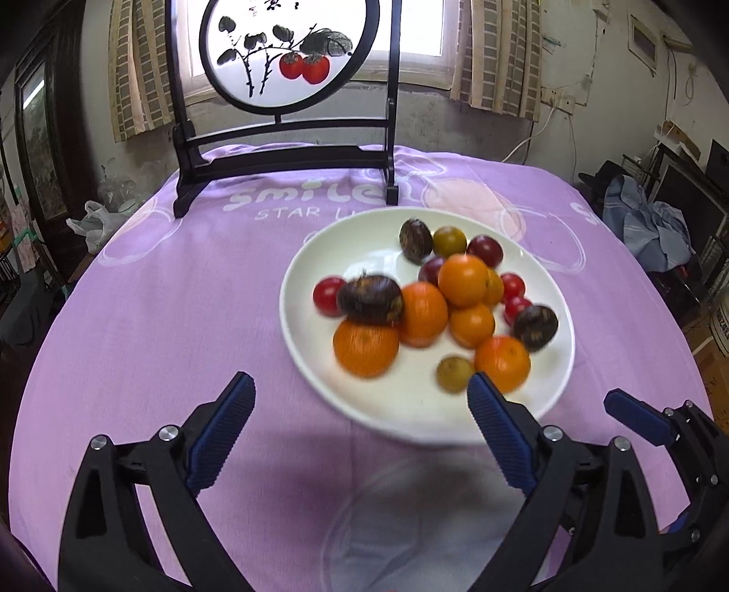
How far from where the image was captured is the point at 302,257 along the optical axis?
0.24 metres

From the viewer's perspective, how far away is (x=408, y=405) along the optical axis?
0.592ft

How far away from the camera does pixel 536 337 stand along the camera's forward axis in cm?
19.2

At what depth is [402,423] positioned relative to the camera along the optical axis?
0.548ft

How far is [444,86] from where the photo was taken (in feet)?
2.45

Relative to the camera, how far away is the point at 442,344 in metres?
0.21

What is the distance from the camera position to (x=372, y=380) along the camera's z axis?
193 mm

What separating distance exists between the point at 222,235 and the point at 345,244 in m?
0.17

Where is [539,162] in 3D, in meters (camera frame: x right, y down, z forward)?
(0.765, -0.589, 0.913)

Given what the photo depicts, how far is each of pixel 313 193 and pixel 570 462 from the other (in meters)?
0.41

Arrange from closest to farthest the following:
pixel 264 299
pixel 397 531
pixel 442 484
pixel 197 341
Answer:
pixel 397 531, pixel 442 484, pixel 197 341, pixel 264 299

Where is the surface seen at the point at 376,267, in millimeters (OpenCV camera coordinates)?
(15, -32, 275)

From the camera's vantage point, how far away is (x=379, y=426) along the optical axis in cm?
14.4

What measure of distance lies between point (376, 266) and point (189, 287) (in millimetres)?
200

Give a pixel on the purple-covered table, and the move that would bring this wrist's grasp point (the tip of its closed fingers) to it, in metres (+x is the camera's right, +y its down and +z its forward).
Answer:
(159, 318), offset (-0.202, -0.016, 0.099)

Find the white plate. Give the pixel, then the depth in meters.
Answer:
(318,373), 0.174 meters

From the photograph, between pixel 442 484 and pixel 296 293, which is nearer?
pixel 442 484

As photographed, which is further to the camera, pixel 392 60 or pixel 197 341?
pixel 392 60

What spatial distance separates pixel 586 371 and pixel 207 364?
1.125ft
